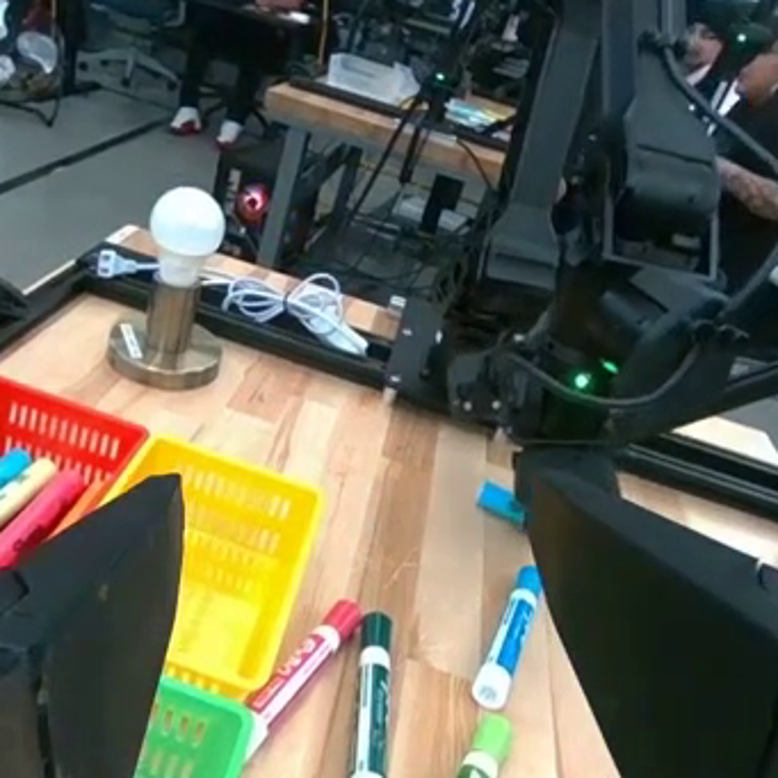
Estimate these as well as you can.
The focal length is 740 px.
If the pink marker at (320, 646) stays put and the pink highlighter at (35, 521) is nudged so they separate, which way is the pink highlighter at (35, 521) nudged, left or right, as the camera sees it? Answer in JSON.
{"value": "left"}
If I pad the canvas so the pink highlighter at (35, 521) ends up centred, which side needs the extra padding, right or left? Answer in JSON.
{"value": "left"}
